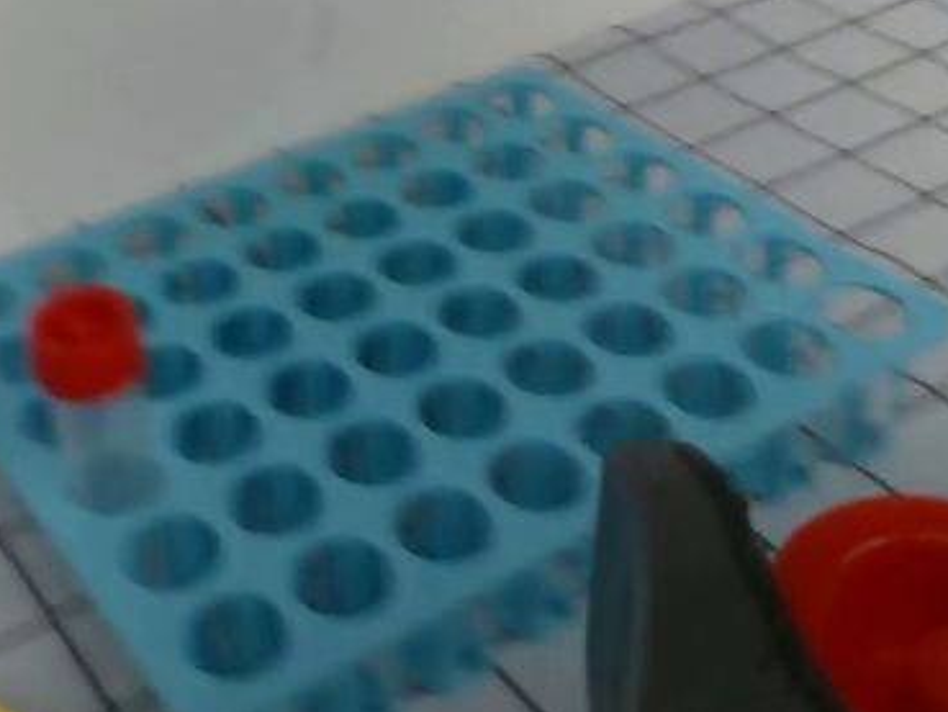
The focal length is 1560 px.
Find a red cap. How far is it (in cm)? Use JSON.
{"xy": [83, 330], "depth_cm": 42.8}
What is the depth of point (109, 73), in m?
0.61
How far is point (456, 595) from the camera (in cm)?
40.5
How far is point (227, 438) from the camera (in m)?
0.48
